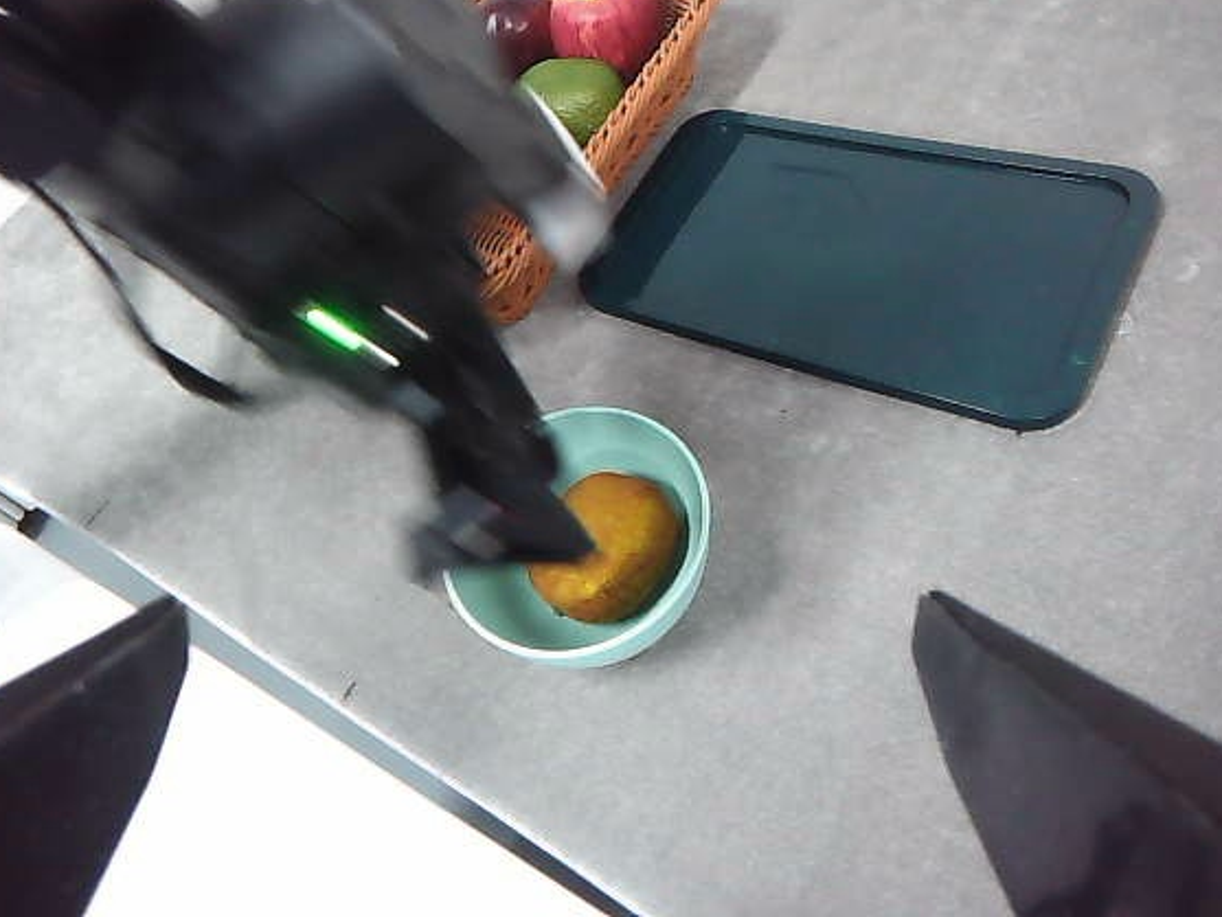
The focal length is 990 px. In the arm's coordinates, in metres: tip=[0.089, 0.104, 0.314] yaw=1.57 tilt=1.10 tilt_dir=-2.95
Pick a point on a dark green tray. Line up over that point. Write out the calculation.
Dark green tray: at (955, 279)
Spot straight below the gripper: below the picture
Offset right in the picture: about 0.111 m
Offset up in the picture: about 0.305 m
Picture right, in the arm's axes = (cos(yaw), sin(yaw)) = (cos(1.57), sin(1.57)) = (0.001, 1.000)
Picture up, in the arm's axes = (-sin(yaw), cos(yaw)) = (-1.000, 0.001)
Move = offset right * picture right + offset up * picture up = 0.111 * (0.001, 1.000) + 0.305 * (-1.000, 0.001) = (-0.305, 0.111) m
New position = tip + move = (0.089, 0.104) + (-0.305, 0.111) = (-0.216, 0.215) m
Length of the move = sqrt((-0.305)^2 + 0.111^2) = 0.325 m
Already lined up (within 0.02 m)? 0.325 >= 0.02, so no
